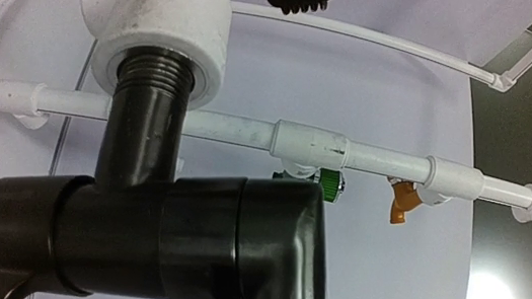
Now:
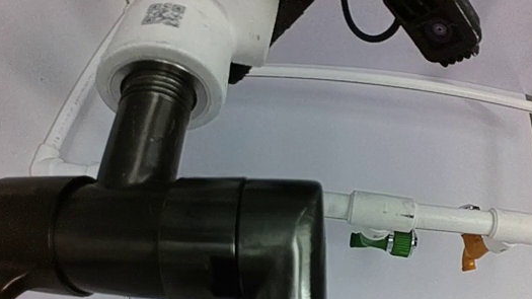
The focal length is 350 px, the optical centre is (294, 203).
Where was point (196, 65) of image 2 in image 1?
moved
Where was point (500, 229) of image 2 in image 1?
[437, 178]
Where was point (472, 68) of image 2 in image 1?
[415, 28]
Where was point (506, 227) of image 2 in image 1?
[444, 177]
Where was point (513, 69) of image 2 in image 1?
[460, 33]
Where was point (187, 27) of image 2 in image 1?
moved
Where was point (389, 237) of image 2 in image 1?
[315, 177]
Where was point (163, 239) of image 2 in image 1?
on the gripper
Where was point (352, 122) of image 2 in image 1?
[285, 64]
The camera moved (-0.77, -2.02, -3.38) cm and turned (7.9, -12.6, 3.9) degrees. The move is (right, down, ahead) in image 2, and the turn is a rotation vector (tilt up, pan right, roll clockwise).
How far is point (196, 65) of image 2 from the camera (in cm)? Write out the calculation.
In image 1: it moved, so can't triangulate
Depth by eye ≈ 7.9 cm
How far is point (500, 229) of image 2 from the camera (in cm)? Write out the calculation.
In image 1: (437, 178)
Lens distortion: too large to triangulate
Depth by eye ≈ 30.4 cm
